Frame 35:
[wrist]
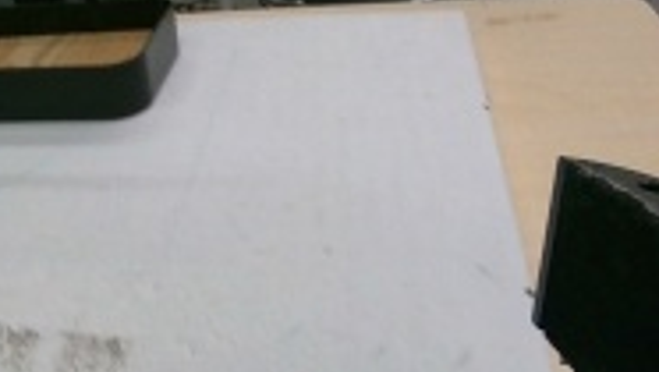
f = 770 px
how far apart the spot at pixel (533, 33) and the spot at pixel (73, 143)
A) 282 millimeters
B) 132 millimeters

A

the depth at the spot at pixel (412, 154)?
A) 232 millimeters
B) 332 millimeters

B

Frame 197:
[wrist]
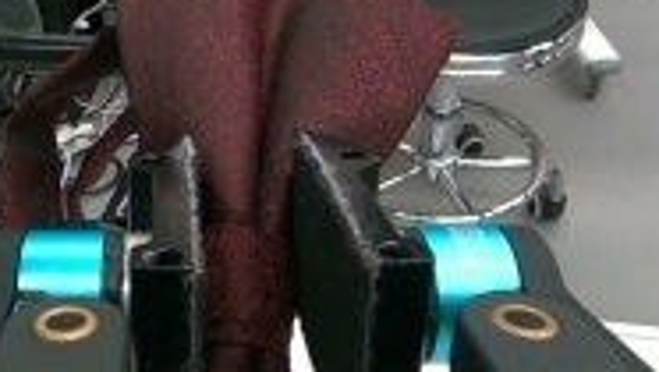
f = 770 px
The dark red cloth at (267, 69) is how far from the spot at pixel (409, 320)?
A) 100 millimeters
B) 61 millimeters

B

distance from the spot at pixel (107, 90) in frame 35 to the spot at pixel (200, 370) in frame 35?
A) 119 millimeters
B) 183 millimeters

B

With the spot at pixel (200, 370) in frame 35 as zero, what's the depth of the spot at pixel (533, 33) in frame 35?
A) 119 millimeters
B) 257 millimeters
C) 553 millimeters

B

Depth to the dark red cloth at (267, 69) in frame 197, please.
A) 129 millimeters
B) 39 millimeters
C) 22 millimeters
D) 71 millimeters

A

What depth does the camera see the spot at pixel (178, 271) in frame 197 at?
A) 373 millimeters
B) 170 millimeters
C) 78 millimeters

C

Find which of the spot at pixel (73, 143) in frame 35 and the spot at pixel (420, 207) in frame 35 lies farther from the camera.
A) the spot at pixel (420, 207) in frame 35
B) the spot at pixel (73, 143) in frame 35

B

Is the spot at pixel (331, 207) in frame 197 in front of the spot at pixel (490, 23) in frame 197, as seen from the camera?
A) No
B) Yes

B

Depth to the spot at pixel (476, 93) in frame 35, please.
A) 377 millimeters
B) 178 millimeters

A

